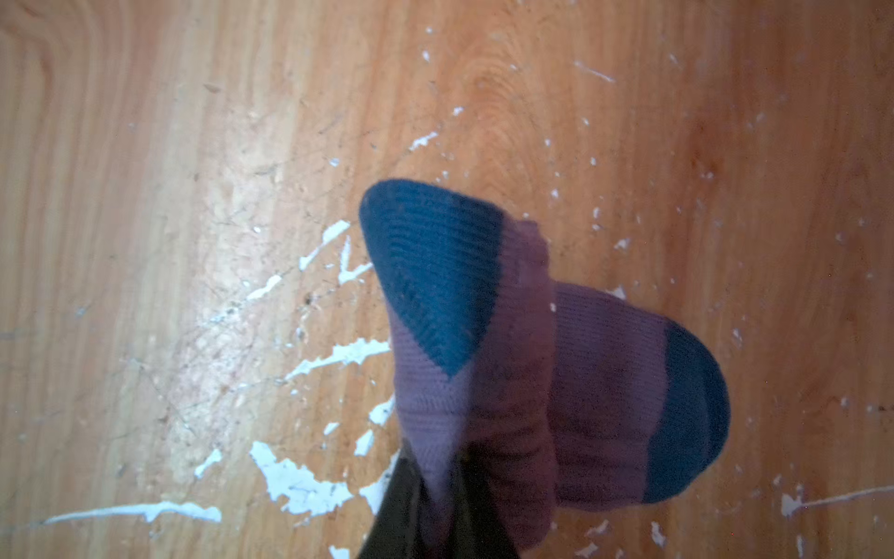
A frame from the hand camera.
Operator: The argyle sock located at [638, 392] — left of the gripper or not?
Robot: nope
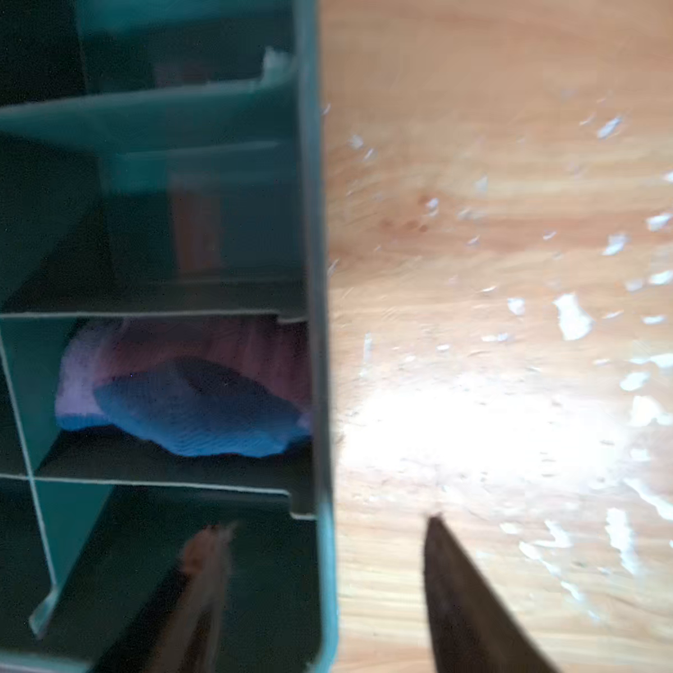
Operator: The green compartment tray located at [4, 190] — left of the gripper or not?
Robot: yep
